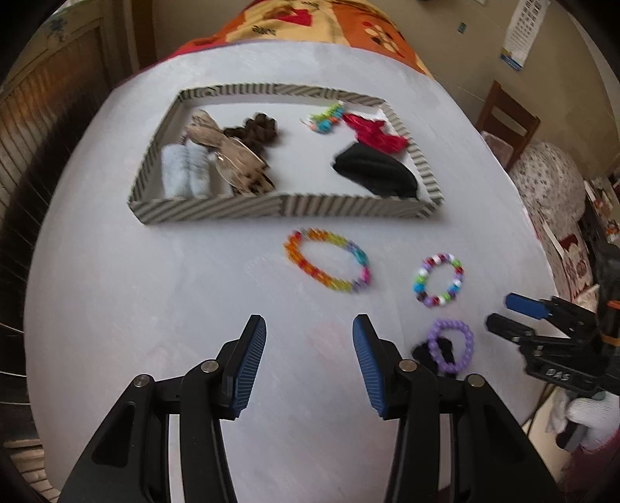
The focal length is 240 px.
Prompt: What is the depth separation between the surface at [319, 448] and the surface at [340, 97], the farther of the two, in centimetres?
Response: With the surface at [319, 448] set to zero depth, the surface at [340, 97] sits at 16.6 cm.

Prompt: Of the surface at [336, 245] and the surface at [241, 66], which one is farther from the camera?
Response: Measured from the camera, the farther of the surface at [241, 66] and the surface at [336, 245] is the surface at [241, 66].

Prompt: If I'm looking through this camera, how far away is the surface at [381, 126], in centimetres?
Response: The distance between the lens and the surface at [381, 126] is 30.8 cm.

Prompt: For this image, determine the depth of the surface at [417, 189]. (in centimetres)
Response: In this image, the depth of the surface at [417, 189] is roughly 22.0 cm.

Prompt: How far away does the surface at [214, 221] sit from the point where this was shot, in centimetres?
Response: The distance from the camera to the surface at [214, 221] comes out to 21.5 cm.

Prompt: Report the point-to-point distance between the surface at [381, 126] and the surface at [336, 245]. (in centimetres)
Response: Straight-line distance, the surface at [381, 126] to the surface at [336, 245]: 22.1 cm.

